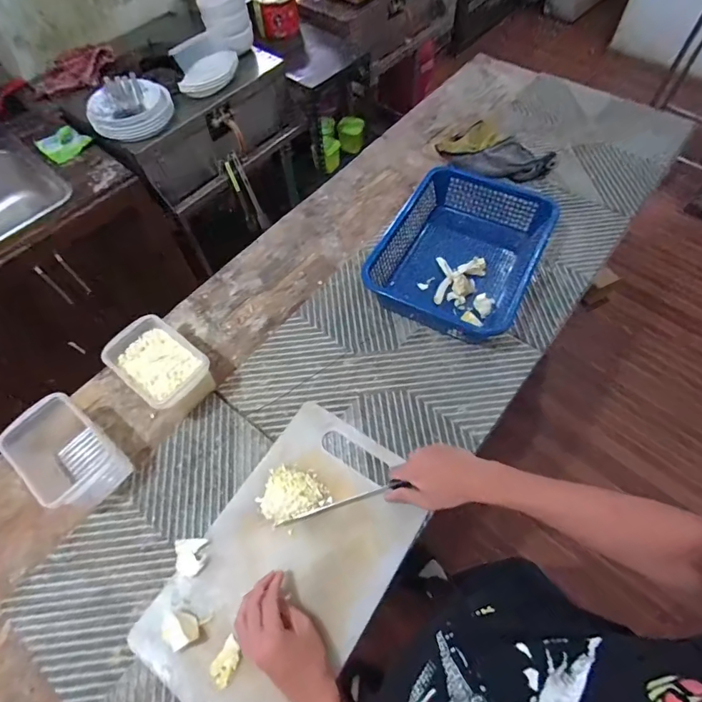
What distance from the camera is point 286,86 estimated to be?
4.392ft

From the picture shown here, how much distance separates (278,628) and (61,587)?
32.7 centimetres

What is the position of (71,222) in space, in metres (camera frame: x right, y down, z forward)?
(-0.744, -0.342, 1.108)

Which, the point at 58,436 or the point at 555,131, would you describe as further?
the point at 555,131

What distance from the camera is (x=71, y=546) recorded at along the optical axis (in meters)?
0.605

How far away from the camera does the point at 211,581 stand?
0.573 m

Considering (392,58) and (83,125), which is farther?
(392,58)

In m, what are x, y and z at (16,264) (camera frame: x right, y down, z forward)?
(-0.855, -0.222, 1.061)

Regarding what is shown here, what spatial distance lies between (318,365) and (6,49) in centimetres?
144.9

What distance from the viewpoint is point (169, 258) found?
132.0 cm

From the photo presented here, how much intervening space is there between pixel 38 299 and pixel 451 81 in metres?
1.259

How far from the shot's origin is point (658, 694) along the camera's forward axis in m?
0.252

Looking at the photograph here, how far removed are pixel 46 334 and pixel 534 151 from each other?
1.341 m

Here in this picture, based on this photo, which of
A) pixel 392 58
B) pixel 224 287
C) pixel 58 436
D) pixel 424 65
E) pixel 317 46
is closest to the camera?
pixel 58 436

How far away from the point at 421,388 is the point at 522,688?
15.77 inches

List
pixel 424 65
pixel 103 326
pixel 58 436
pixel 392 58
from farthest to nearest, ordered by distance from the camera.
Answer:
pixel 424 65 > pixel 392 58 > pixel 103 326 > pixel 58 436

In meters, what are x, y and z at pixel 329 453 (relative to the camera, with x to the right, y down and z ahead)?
(-0.034, 0.160, 0.647)

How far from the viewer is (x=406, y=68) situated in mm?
1623

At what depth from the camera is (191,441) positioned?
669mm

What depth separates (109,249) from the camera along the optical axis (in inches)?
47.11

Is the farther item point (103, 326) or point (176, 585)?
point (103, 326)

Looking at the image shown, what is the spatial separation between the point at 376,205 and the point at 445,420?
494 mm

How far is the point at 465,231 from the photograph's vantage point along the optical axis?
0.843 metres
